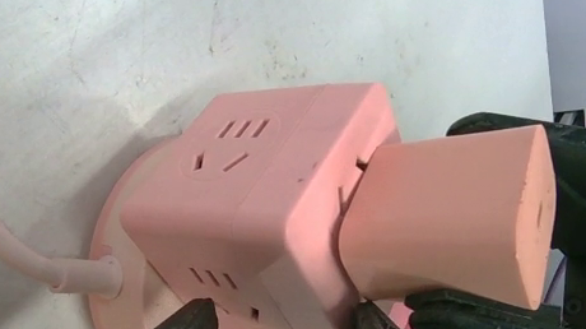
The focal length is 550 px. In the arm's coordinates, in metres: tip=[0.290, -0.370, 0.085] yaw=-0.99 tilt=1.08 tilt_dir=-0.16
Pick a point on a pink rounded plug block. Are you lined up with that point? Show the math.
Pink rounded plug block: pixel (452, 208)
Spot straight below the gripper: (282, 310)
Gap right in the picture: about 0.002 m
Gap up in the picture: about 0.031 m
Picture right, in the arm's axes = (cos(yaw), sin(yaw)) = (cos(-0.99), sin(-0.99)) = (0.549, -0.836)
Picture up, in the arm's axes = (-sin(yaw), cos(yaw)) = (0.836, 0.549)
Move = gap right * picture right + gap up * picture up = 0.002 * (0.549, -0.836) + 0.031 * (0.836, 0.549) = (0.027, 0.015) m
New position = tip + move = (0.290, -0.370) + (0.027, 0.015) = (0.317, -0.355) m
Length of the move = sqrt(0.027^2 + 0.015^2) = 0.031 m
Lined up (within 0.02 m)? 0.031 >= 0.02, so no
